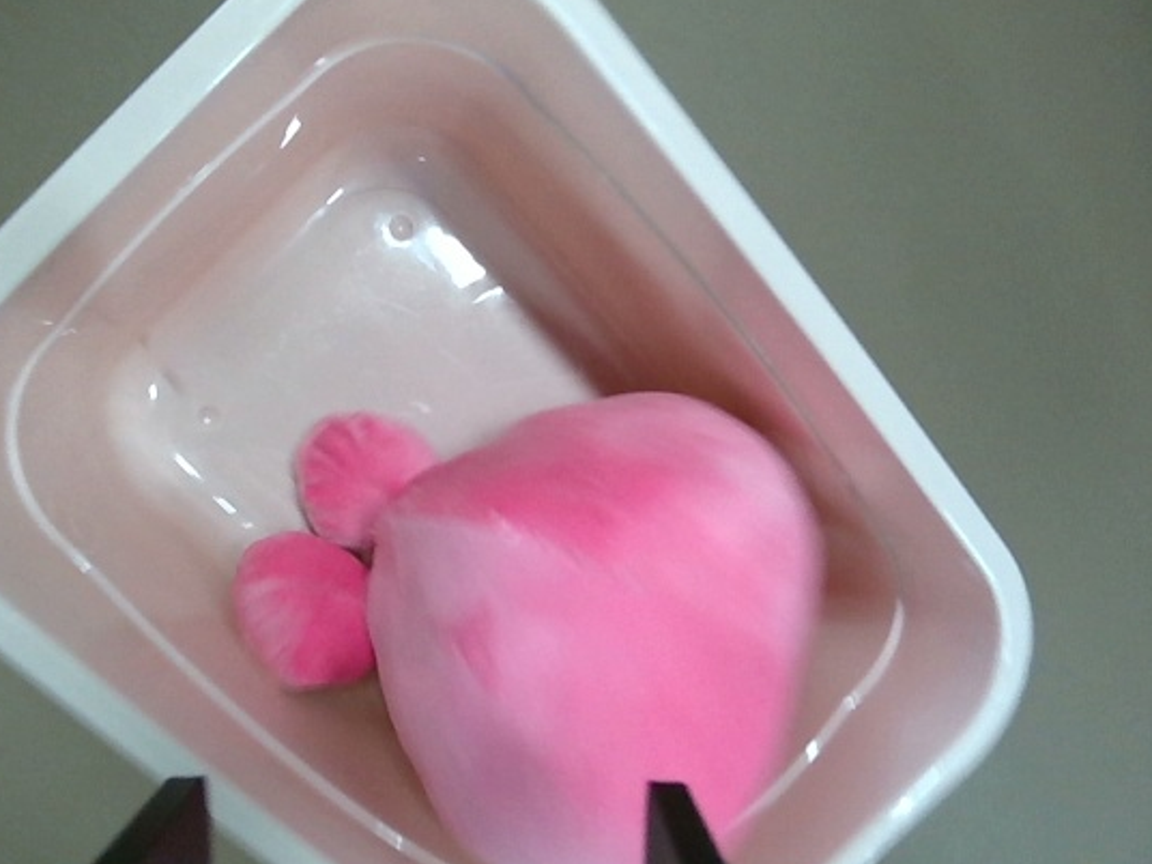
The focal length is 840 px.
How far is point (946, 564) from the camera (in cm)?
29.0
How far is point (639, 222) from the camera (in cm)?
28.2
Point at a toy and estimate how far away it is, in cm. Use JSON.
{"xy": [579, 600], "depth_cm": 25.0}
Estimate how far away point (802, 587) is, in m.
0.287
